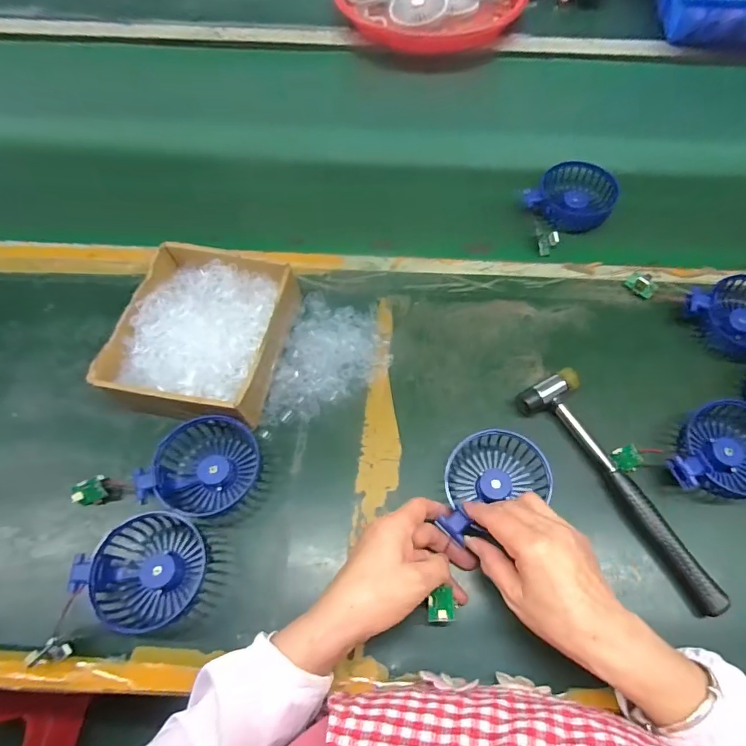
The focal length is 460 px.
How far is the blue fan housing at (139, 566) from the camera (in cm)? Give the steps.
Endpoints: (94, 614), (201, 532)
Real size ≈ 11.4 cm
Size in pixels = √((201 - 94)² + (614 - 532)²) = 135 px
Depth = focal length · real size / size in pixels = 460 · 11.4 / 135 = 38.8 cm
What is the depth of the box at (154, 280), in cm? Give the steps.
Endpoints: (225, 250), (170, 414)
Real size ≈ 17.2 cm
Size in pixels = √((225 - 170)² + (414 - 250)²) = 173 px
Depth = focal length · real size / size in pixels = 460 · 17.2 / 173 = 45.7 cm
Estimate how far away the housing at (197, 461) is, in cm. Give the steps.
Endpoints: (135, 473), (260, 473)
Real size ≈ 11.6 cm
Size in pixels = 260 - 135 = 125 px
Depth = focal length · real size / size in pixels = 460 · 11.6 / 125 = 42.7 cm
